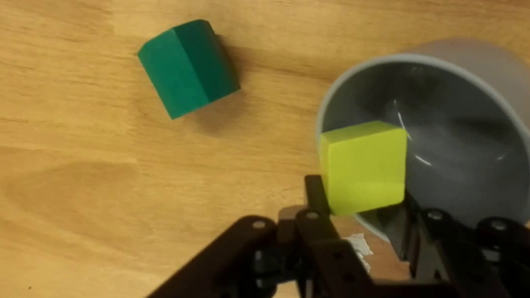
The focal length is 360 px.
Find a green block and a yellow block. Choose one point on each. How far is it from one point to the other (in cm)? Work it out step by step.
Green block: pixel (187, 65), depth ≈ 17.1 cm
Yellow block: pixel (364, 148), depth ≈ 12.8 cm
Offset in the image plane ≈ 8.4 cm
Depth offset = 17.1 − 12.8 = 4.3 cm
Distance = √(offset in the image plane² + depth offset²) = √(8.4² + 4.3²) = 9.4 cm
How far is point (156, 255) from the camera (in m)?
0.245
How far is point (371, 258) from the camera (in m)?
0.226
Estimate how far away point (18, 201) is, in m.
0.247
